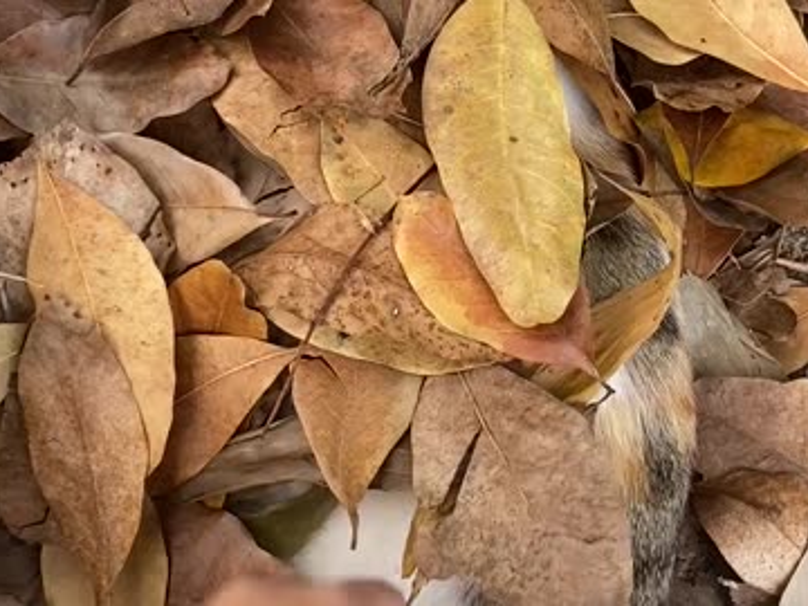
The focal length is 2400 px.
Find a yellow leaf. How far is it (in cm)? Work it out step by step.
Location: (108, 292)
Endpoints: (39, 164), (167, 438)
Span in the image = sqrt((167 - 39)^2 + (438 - 164)^2) = 302 px
True span: about 10.6 cm
Depth = focal length * true span / span in the image = 2400 * 10.6 / 302 = 84.2 cm
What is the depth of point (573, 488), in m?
0.857
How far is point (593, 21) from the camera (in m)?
0.879
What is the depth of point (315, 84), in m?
0.864
